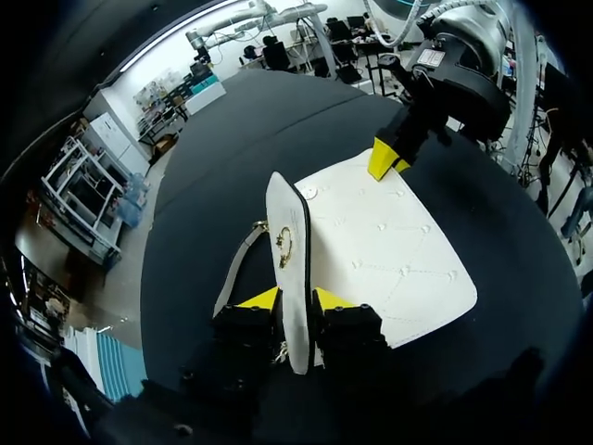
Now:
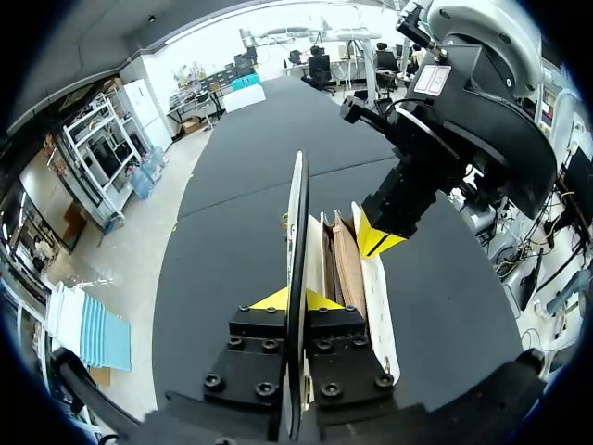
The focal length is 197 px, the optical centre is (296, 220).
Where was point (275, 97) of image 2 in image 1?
[236, 88]
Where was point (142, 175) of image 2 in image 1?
[127, 204]
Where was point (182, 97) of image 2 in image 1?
[149, 120]
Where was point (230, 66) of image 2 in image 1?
[188, 77]
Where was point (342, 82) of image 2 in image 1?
[302, 65]
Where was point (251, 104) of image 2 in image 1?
[213, 100]
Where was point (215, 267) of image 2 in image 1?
[192, 248]
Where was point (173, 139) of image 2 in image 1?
[150, 162]
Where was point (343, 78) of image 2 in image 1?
[302, 61]
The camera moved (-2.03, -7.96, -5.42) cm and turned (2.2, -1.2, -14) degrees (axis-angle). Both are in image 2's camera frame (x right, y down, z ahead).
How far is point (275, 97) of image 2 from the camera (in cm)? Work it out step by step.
In image 1: (236, 88)
Lens distortion: too large to triangulate
Estimated depth ~ 119.0 cm
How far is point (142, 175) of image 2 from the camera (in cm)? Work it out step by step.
In image 1: (127, 204)
Lens distortion: too large to triangulate
Estimated depth ~ 227.3 cm
